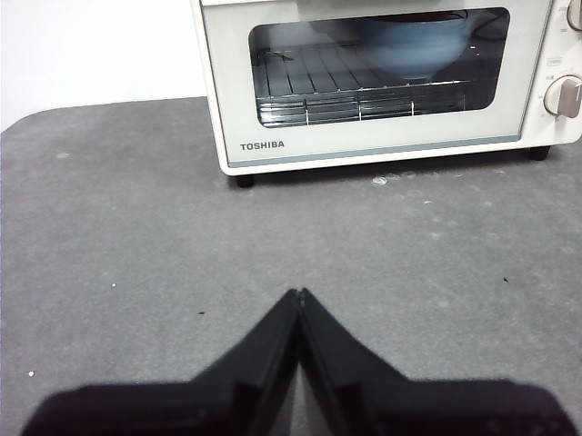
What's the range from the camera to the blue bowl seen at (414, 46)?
14.0 inches
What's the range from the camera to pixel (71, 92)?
26.6 inches
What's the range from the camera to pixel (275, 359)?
3.4 inches
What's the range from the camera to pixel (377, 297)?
11.5 inches
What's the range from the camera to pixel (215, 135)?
14.8 inches
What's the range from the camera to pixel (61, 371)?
10.0 inches
